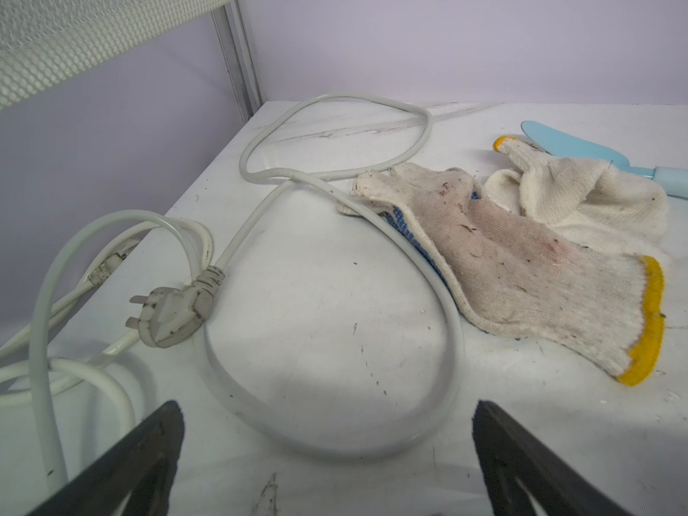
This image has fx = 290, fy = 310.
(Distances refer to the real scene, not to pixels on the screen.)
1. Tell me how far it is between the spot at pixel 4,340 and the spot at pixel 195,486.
19.0cm
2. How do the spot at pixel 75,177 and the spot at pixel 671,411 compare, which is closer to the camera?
The spot at pixel 671,411
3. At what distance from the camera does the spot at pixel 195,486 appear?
13.7cm
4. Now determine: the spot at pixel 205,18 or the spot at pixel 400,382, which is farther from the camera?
The spot at pixel 205,18
